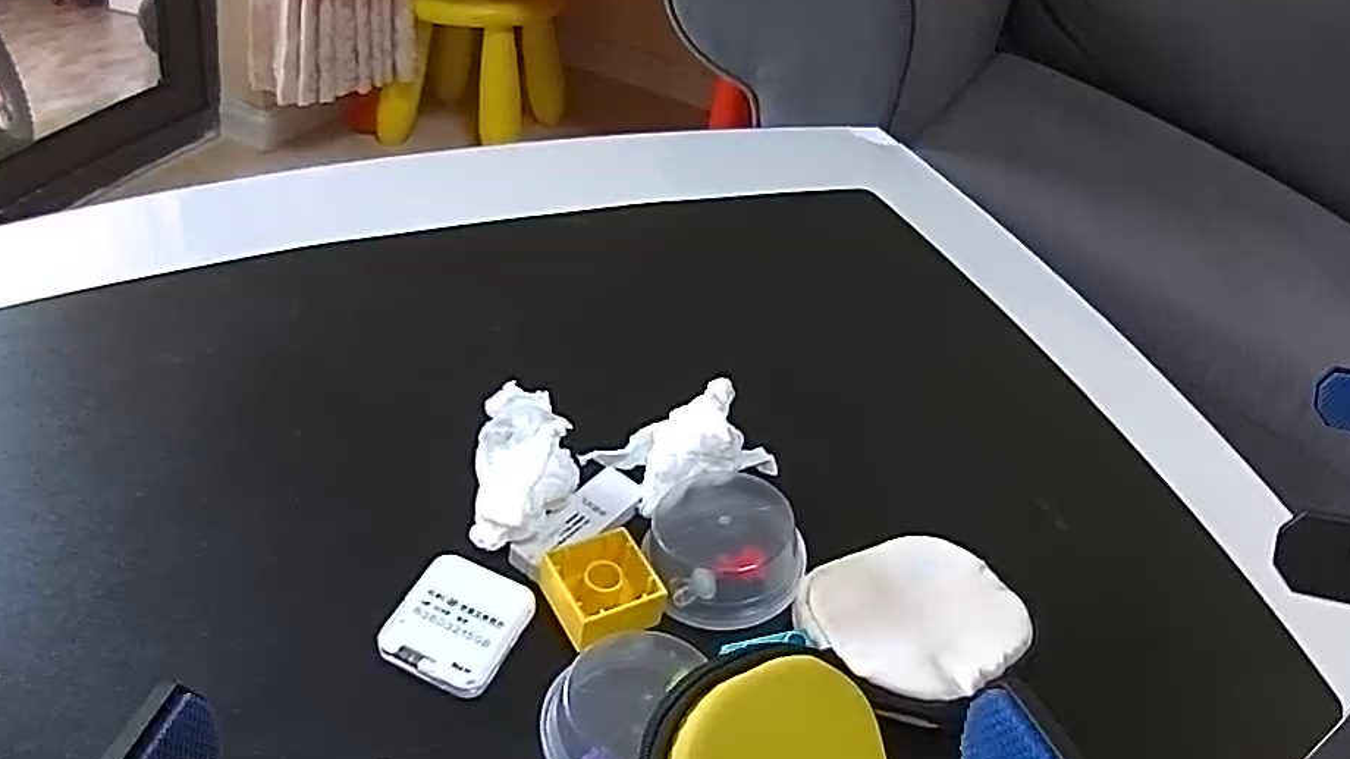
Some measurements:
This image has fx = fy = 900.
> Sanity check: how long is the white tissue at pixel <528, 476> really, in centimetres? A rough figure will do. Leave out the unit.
6
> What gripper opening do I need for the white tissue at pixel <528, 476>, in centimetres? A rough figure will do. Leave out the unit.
4
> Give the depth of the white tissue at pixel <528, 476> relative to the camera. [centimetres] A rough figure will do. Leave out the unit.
31
